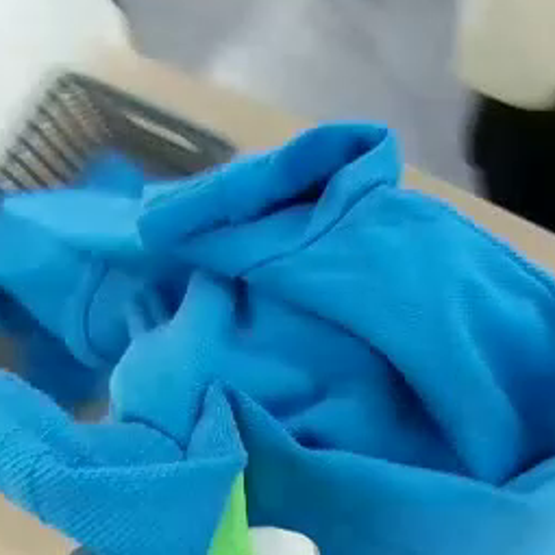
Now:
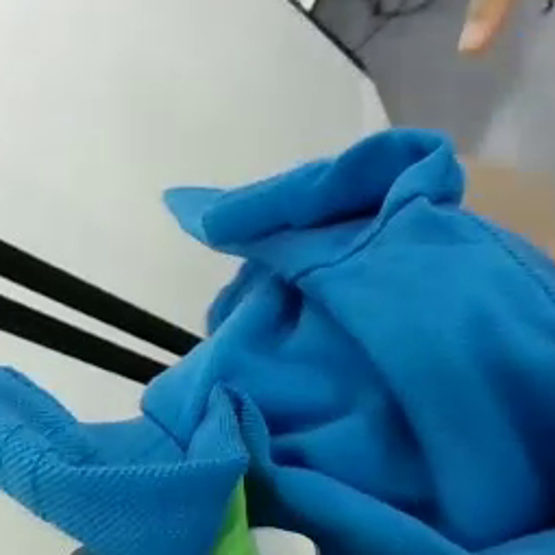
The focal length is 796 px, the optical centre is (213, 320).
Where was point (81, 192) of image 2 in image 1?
out of view
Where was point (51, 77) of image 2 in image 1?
out of view
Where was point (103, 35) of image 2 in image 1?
out of view
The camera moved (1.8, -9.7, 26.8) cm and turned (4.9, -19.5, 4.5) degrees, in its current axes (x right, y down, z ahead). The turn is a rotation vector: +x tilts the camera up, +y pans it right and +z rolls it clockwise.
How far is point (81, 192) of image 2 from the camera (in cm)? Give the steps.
In image 1: out of view, so can't triangulate
Estimated depth ≈ 98.3 cm
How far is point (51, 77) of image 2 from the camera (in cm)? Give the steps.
In image 1: out of view, so can't triangulate
Estimated depth ≈ 97.2 cm
